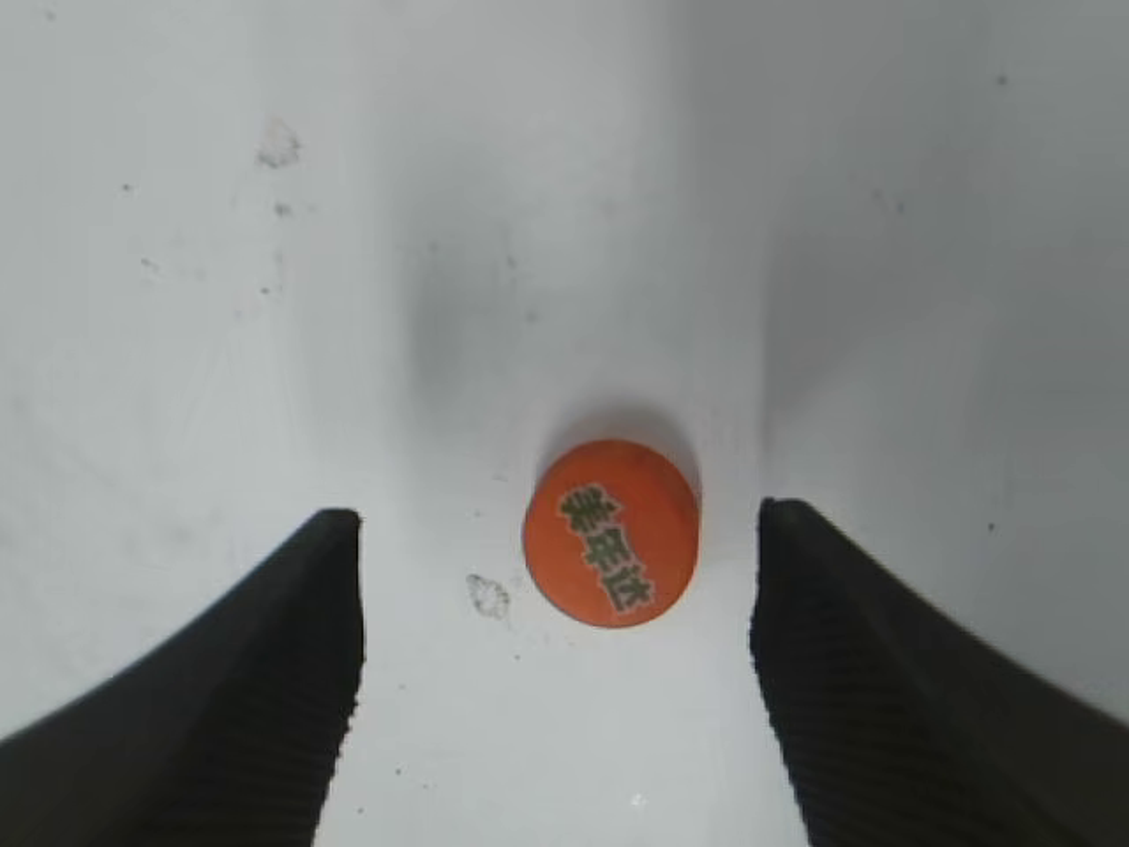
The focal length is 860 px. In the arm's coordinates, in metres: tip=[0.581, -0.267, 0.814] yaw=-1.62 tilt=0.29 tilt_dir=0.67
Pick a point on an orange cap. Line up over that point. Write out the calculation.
Orange cap: pixel (613, 510)
Going straight down, the gripper lands at: (577, 530)
Gap right in the picture ≈ 0.006 m
Gap up in the picture ≈ 0.003 m
Picture right, in the arm's axes = (cos(yaw), sin(yaw)) = (cos(-1.62), sin(-1.62)) = (-0.049, -0.999)
Picture up, in the arm's axes = (-sin(yaw), cos(yaw)) = (0.999, -0.049)
Move = gap right · picture right + gap up · picture up = 0.006 · (-0.049, -0.999) + 0.003 · (0.999, -0.049) = (0.003, -0.006) m
Target = tip + move = (0.581, -0.267) + (0.003, -0.006) = (0.584, -0.273) m
Distance to move = √(0.003² + (-0.006)²) = 0.007 m
Lined up already (within 0.02 m)? 0.007 < 0.02, so yes
